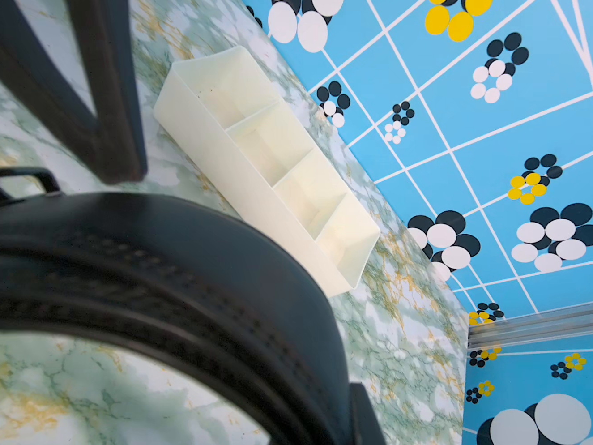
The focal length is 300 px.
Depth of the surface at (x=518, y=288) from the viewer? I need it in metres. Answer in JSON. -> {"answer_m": 0.581}
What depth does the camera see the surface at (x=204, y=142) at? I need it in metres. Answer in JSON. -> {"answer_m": 0.338}
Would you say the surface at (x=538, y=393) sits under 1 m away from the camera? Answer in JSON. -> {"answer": true}
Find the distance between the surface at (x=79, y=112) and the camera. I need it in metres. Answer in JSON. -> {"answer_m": 0.093}
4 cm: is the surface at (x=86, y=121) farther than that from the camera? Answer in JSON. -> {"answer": true}
